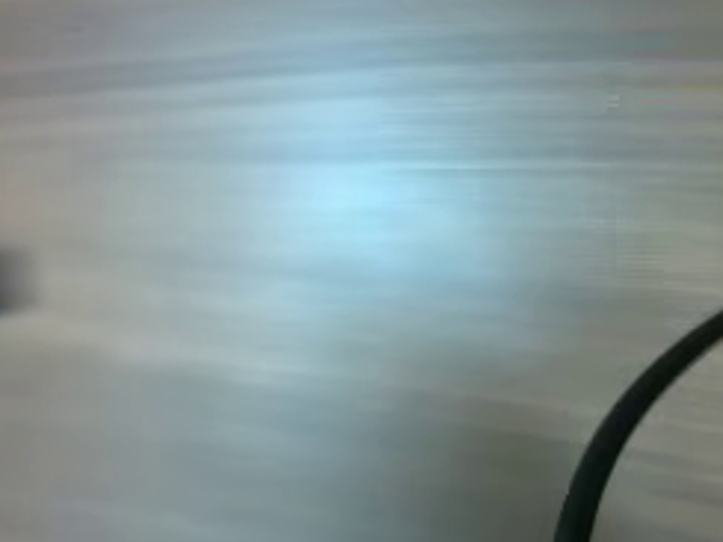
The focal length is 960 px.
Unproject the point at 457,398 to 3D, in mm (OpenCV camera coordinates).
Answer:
(40, 52, 393)

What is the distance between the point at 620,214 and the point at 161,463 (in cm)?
24.4

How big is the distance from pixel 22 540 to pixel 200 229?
0.178 metres

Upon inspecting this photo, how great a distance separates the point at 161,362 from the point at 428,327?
5.62 inches

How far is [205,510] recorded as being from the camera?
45.3 cm

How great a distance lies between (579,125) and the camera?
15.03 inches

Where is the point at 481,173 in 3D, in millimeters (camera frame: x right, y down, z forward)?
(51, -41, 403)

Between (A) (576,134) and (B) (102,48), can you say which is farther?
(B) (102,48)

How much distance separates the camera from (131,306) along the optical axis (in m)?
0.496

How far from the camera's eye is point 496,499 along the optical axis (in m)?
0.377

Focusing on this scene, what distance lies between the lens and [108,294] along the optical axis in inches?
19.91

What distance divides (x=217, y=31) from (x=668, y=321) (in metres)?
0.271

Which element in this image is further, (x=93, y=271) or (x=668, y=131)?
(x=93, y=271)

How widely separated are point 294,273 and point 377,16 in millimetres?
123

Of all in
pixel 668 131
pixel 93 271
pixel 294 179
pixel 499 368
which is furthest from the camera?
pixel 93 271

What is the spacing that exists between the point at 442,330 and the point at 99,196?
0.211 meters

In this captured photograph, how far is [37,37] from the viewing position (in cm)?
56.4

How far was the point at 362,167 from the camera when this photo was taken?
43.5cm

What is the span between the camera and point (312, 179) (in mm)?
449

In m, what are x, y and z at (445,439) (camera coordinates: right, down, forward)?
(0.035, 0.069, 0.393)

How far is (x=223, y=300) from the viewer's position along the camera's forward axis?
46.6 centimetres

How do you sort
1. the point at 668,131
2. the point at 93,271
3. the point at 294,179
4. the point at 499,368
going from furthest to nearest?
the point at 93,271 → the point at 294,179 → the point at 499,368 → the point at 668,131

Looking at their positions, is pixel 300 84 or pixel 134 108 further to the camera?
pixel 134 108
